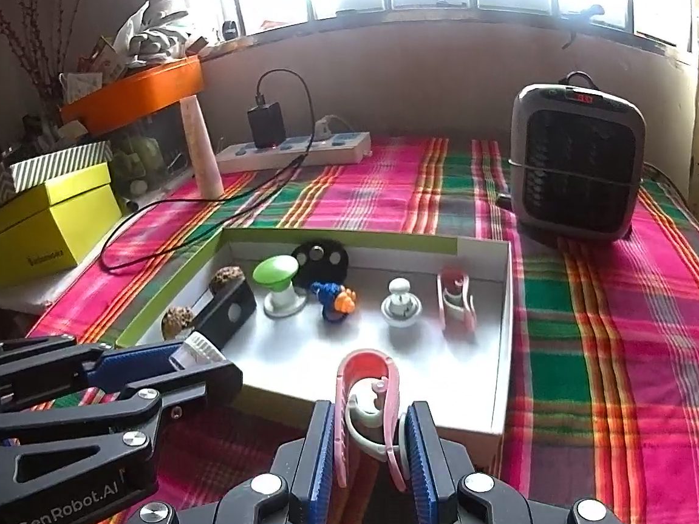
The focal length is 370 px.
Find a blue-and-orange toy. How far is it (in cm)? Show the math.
Location: (337, 301)
Edge pixels: (328, 282), (345, 318)
Apparent size = sqrt((345 - 328)^2 + (318 - 282)^2) = 40 px
Actual size: about 2.6 cm
Distance = focal length * actual size / apparent size = 370 * 2.6 / 40 = 24.1 cm
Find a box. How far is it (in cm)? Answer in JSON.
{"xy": [54, 238], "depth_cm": 36.1}
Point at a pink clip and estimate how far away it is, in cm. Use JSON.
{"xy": [364, 364], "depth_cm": 13.0}
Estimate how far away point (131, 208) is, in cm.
49.9
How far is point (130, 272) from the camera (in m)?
0.350
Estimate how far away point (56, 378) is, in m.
0.115
